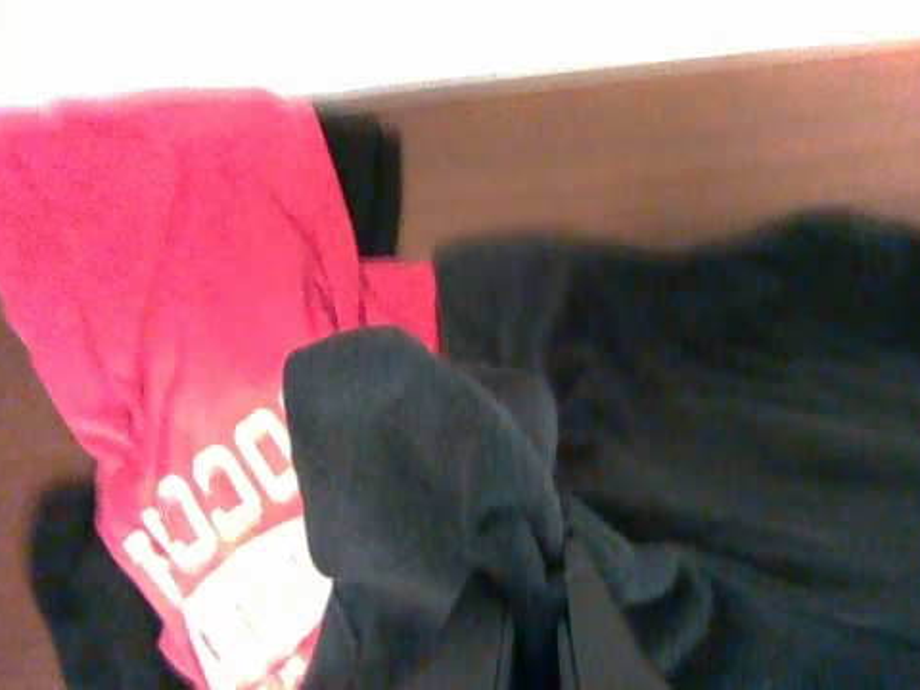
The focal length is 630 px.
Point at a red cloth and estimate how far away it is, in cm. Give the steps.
Position in the image: (148, 209)
Endpoints: (74, 433), (422, 263)
Span in pixels = sqrt((422 - 74)^2 + (433 - 263)^2) = 387 px
Real span: about 26.4 cm
Depth = focal length * real span / span in pixels = 630 * 26.4 / 387 = 43.0 cm
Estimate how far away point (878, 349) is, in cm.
45.9
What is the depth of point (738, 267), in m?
0.474
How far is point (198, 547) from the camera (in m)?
0.383
